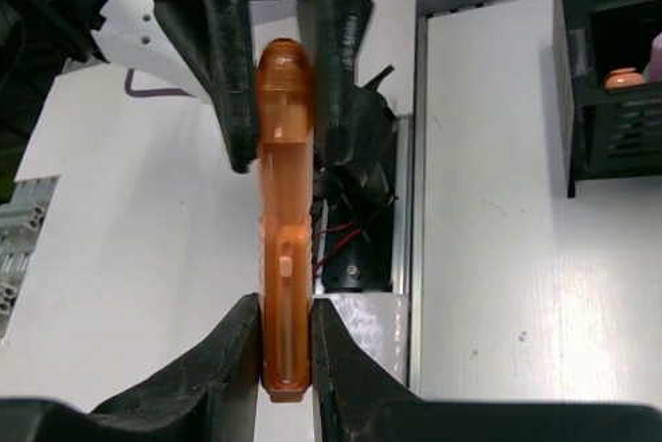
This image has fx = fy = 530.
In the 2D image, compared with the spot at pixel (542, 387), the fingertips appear higher.
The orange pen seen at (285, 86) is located 6 centimeters from the end effector's fingertips.
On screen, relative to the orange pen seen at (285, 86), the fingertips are lower.
